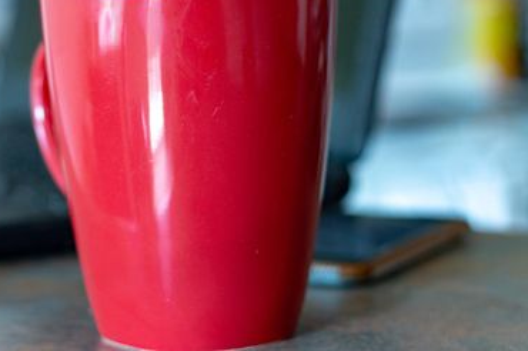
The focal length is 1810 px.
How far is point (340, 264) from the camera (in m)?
0.69
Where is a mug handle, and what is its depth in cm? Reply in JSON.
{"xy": [44, 116], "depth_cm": 63.5}
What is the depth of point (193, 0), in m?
0.58
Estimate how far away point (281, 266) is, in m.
0.60
